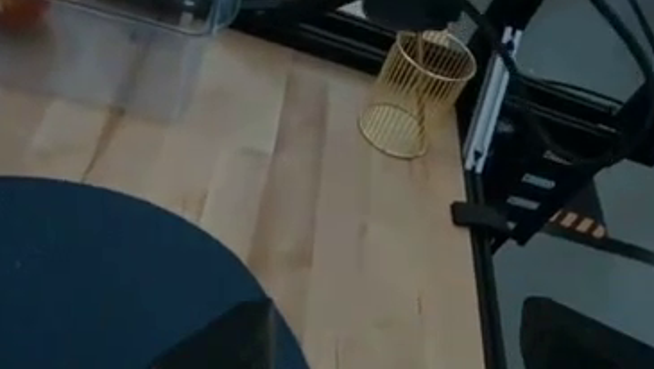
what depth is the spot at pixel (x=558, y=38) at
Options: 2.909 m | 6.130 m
2.909 m
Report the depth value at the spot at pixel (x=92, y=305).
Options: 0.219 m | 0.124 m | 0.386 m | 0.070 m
0.386 m
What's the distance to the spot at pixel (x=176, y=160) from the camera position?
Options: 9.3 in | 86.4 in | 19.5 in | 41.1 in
19.5 in
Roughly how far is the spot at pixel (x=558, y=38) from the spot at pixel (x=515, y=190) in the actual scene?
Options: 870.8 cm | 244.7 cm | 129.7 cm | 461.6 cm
244.7 cm
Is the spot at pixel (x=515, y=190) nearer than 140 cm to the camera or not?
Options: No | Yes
Yes
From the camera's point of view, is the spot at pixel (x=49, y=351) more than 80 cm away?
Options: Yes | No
No
